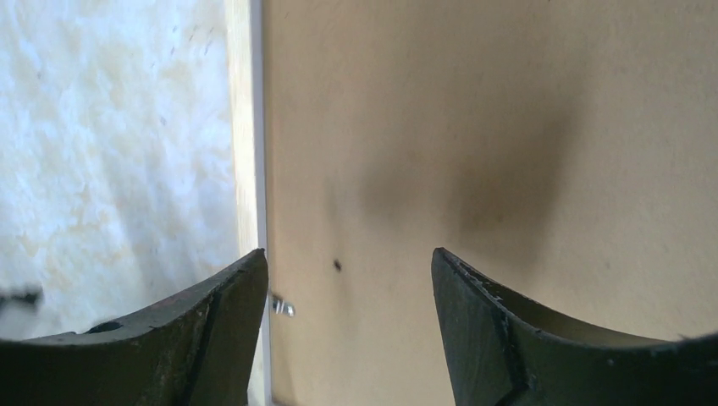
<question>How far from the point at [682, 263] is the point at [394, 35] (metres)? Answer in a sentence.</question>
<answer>The segment joining the point at [394, 35] and the point at [682, 263] has a length of 0.141m.</answer>
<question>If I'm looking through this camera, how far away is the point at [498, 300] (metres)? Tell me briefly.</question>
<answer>Measured from the camera, the point at [498, 300] is 0.092m away.</answer>
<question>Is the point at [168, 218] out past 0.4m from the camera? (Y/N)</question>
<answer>N</answer>
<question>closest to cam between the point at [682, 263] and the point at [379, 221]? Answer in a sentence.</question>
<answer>In the comparison between the point at [682, 263] and the point at [379, 221], the closer to the camera is the point at [682, 263].</answer>
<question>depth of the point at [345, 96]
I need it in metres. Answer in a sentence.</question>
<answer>Looking through the camera, the point at [345, 96] is about 0.171m away.</answer>
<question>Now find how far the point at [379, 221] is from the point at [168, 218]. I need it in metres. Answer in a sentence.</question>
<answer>The distance separating the point at [168, 218] and the point at [379, 221] is roughly 0.163m.</answer>
